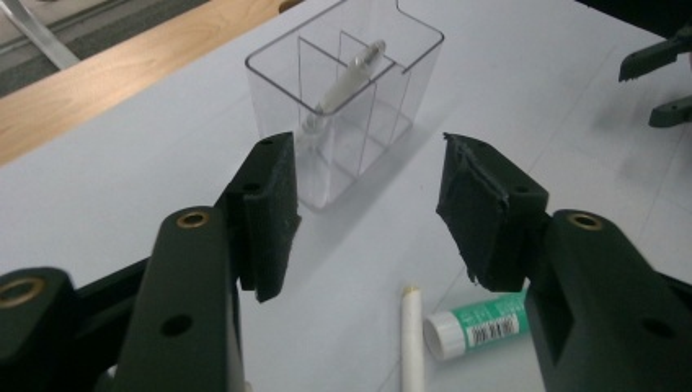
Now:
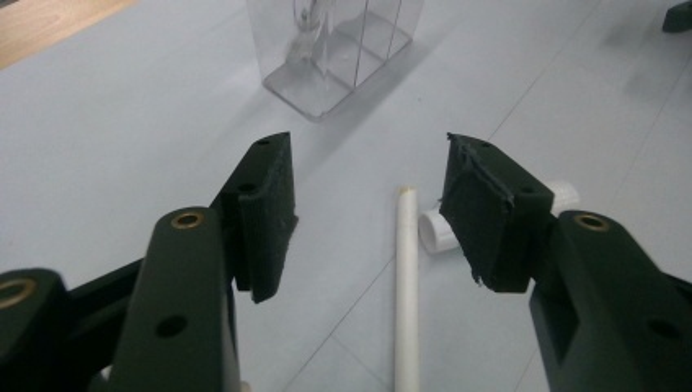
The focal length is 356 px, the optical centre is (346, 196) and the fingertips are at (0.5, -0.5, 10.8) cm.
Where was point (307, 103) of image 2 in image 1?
[311, 194]
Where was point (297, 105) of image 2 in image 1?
[301, 196]
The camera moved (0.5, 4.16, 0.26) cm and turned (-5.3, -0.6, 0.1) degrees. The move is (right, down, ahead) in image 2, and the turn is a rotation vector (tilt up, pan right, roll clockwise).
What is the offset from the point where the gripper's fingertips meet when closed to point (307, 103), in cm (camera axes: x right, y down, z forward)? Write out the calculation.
Match in image 1: (311, 194)
Lens distortion: small
With the camera's turn undone = (311, 194) rotated by (5.3, 0.6, -0.1) degrees = (315, 161)
Parallax in y = 161 − 103 = 58 px
Pixels from centre = 161 − 196 = -35 px
Depth = (focal length × move down − pixels from centre × move ahead) / parallax = (356 × 4.16 − (-35) × 0.26) / 58 = (1480.96 − (-9.1)) / 58 = 1490.06 / 58 = 25.7 cm
Right of the camera = (x − centre x) × depth / focal length = (307 − 346) × 25.7 / 356 = -2.8 cm
Down from the camera = (y − centre y) × depth / focal length = (103 − 196) × 25.7 / 356 = -6.7 cm
From the fingertips = (right, down, depth) − fingertips = (-2.8, -6.7, 25.7) − (0.5, -0.5, 10.8) = (-3.3, -6.2, 14.9) cm
Is that point where the fingertips would close? no
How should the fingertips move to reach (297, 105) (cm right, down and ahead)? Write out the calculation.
Match in image 1: (301, 196)
Lens distortion: small
With the camera's turn undone = (301, 196) rotated by (5.3, 0.6, -0.1) degrees = (305, 163)
Parallax in y = 163 − 105 = 58 px
Pixels from centre = 163 − 196 = -33 px
Depth = (focal length × move down − pixels from centre × move ahead) / parallax = (356 × 4.16 − (-33) × 0.26) / 58 = (1480.96 − (-8.58)) / 58 = 1489.54 / 58 = 25.7 cm
Right of the camera = (x − centre x) × depth / focal length = (297 − 346) × 25.7 / 356 = -3.5 cm
Down from the camera = (y − centre y) × depth / focal length = (105 − 196) × 25.7 / 356 = -6.6 cm
From the fingertips = (right, down, depth) − fingertips = (-3.5, -6.6, 25.7) − (0.5, -0.5, 10.8) = (-4.0, -6.1, 14.9) cm
Is that point where the fingertips would close? no
